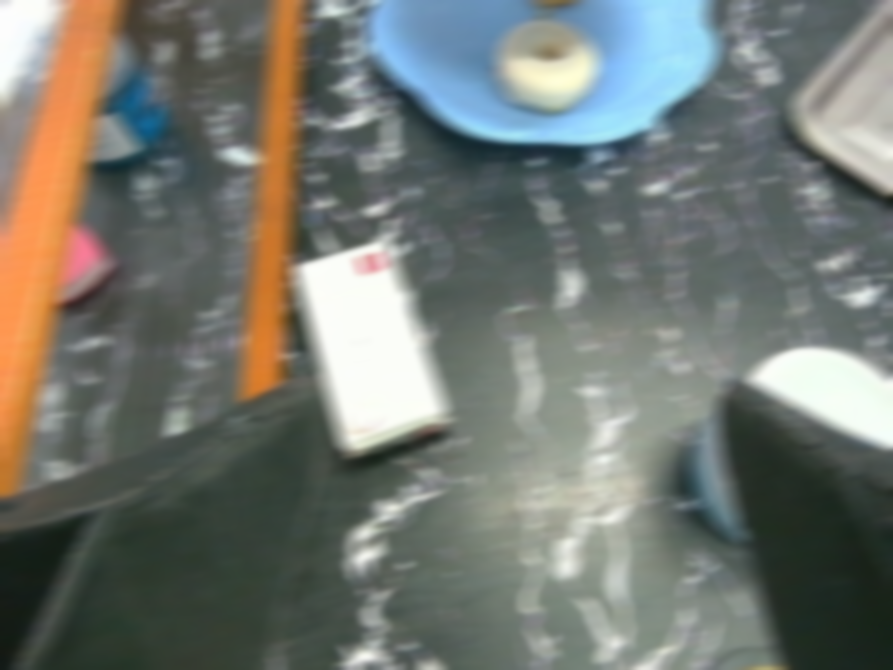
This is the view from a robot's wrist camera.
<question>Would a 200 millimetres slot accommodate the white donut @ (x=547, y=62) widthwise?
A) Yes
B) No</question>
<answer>A</answer>
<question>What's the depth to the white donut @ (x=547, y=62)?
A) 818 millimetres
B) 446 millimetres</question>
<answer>B</answer>
